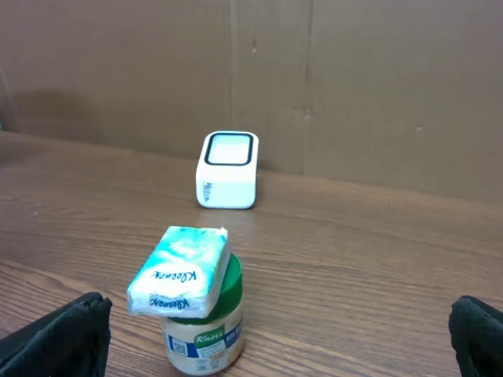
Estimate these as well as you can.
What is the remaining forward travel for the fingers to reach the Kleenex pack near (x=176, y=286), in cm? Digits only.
9.4
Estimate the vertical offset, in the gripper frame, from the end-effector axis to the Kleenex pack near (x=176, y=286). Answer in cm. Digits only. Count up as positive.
-7.3
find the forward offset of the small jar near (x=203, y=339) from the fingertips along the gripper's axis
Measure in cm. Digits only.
10.8
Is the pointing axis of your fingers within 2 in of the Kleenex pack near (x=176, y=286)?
No
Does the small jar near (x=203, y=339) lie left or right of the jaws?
left
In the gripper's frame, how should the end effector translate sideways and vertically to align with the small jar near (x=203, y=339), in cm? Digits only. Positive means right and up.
[-6.3, -13.5]
